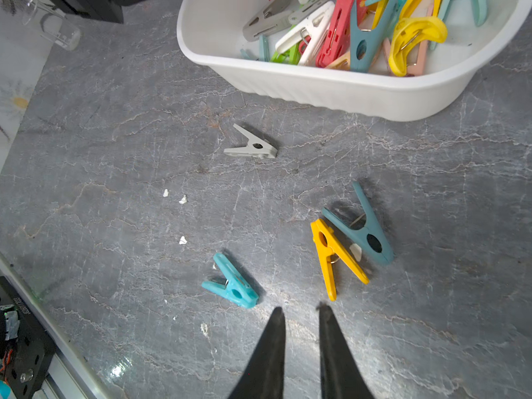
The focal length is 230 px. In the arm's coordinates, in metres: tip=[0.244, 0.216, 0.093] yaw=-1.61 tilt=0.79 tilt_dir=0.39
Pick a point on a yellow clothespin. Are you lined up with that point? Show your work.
Yellow clothespin: pixel (413, 29)
Spot straight below the gripper: (341, 291)
Error right in the picture ≈ 0.064 m
Error up in the picture ≈ 0.172 m
Picture right, in the arm's axes = (cos(yaw), sin(yaw)) = (cos(-1.61), sin(-1.61)) = (-0.039, -0.999)
Picture up, in the arm's axes = (-sin(yaw), cos(yaw)) = (0.999, -0.039)
Move = error right · picture right + error up · picture up = 0.064 · (-0.039, -0.999) + 0.172 · (0.999, -0.039) = (0.169, -0.071) m
Goal = tip + move = (0.244, 0.216) + (0.169, -0.071) = (0.413, 0.145) m
Length of the move = √(0.169² + (-0.071)²) = 0.183 m
Lined up (within 0.02 m)? 0.183 ≥ 0.02, so no
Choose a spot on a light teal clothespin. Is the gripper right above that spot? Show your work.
Light teal clothespin: pixel (369, 237)
Spot straight below the gripper: (341, 291)
Error right in the picture ≈ 0.025 m
Error up in the picture ≈ 0.037 m
Picture right, in the arm's axes = (cos(yaw), sin(yaw)) = (cos(-1.61), sin(-1.61)) = (-0.039, -0.999)
Picture up, in the arm's axes = (-sin(yaw), cos(yaw)) = (0.999, -0.039)
Move = error right · picture right + error up · picture up = 0.025 · (-0.039, -0.999) + 0.037 · (0.999, -0.039) = (0.036, -0.026) m
Goal = tip + move = (0.244, 0.216) + (0.036, -0.026) = (0.280, 0.190) m
Length of the move = √(0.036² + (-0.026)²) = 0.044 m
Lined up (within 0.02 m)? 0.044 ≥ 0.02, so no
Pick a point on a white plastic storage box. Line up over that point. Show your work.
White plastic storage box: pixel (391, 97)
Spot straight below the gripper: (341, 291)
Error right in the picture ≈ 0.045 m
Error up in the picture ≈ 0.110 m
Picture right, in the arm's axes = (cos(yaw), sin(yaw)) = (cos(-1.61), sin(-1.61)) = (-0.039, -0.999)
Picture up, in the arm's axes = (-sin(yaw), cos(yaw)) = (0.999, -0.039)
Move = error right · picture right + error up · picture up = 0.045 · (-0.039, -0.999) + 0.110 · (0.999, -0.039) = (0.108, -0.049) m
Goal = tip + move = (0.244, 0.216) + (0.108, -0.049) = (0.352, 0.167) m
Length of the move = √(0.108² + (-0.049)²) = 0.119 m
Lined up before moving (within 0.02 m)? 0.119 ≥ 0.02, so no
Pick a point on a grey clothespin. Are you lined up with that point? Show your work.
Grey clothespin: pixel (258, 148)
Spot straight below the gripper: (341, 291)
Error right in the picture ≈ -0.074 m
Error up in the picture ≈ 0.117 m
Picture right, in the arm's axes = (cos(yaw), sin(yaw)) = (cos(-1.61), sin(-1.61)) = (-0.039, -0.999)
Picture up, in the arm's axes = (-sin(yaw), cos(yaw)) = (0.999, -0.039)
Move = error right · picture right + error up · picture up = -0.074 · (-0.039, -0.999) + 0.117 · (0.999, -0.039) = (0.120, 0.069) m
Goal = tip + move = (0.244, 0.216) + (0.120, 0.069) = (0.364, 0.285) m
Length of the move = √(0.120² + 0.069²) = 0.138 m
Lined up (within 0.02 m)? 0.138 ≥ 0.02, so no
